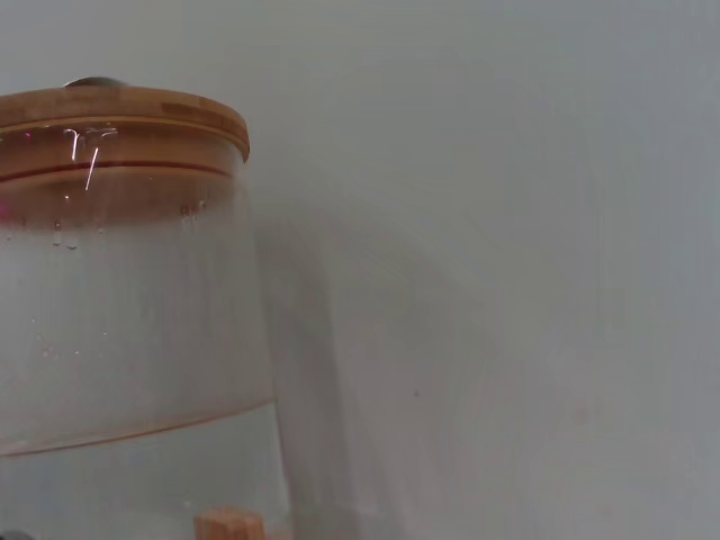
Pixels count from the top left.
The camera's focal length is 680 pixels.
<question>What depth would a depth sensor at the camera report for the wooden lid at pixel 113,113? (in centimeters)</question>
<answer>approximately 27.3 centimeters</answer>
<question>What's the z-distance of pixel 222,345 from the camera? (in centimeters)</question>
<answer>approximately 31.1 centimeters</answer>
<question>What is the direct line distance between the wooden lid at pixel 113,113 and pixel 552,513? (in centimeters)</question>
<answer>approximately 31.0 centimeters</answer>
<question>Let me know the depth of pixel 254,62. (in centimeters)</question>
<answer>approximately 44.7 centimeters</answer>
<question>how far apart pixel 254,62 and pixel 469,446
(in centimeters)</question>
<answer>approximately 27.8 centimeters</answer>
